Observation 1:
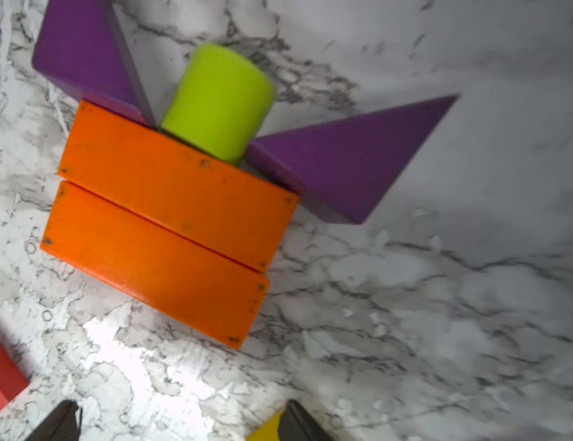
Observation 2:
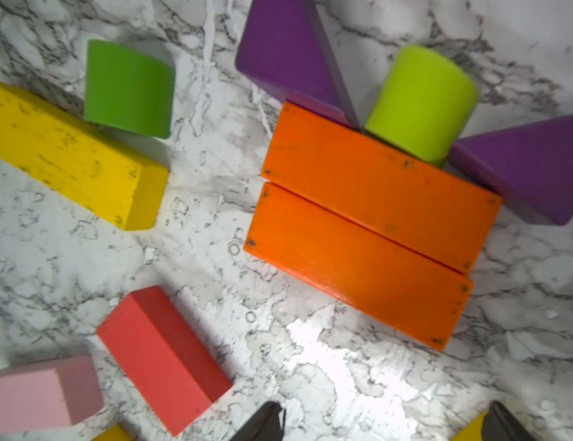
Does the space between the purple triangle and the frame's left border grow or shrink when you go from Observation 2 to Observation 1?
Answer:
shrink
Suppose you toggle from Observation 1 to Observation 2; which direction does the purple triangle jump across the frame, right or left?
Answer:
right
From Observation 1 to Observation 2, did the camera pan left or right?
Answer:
left
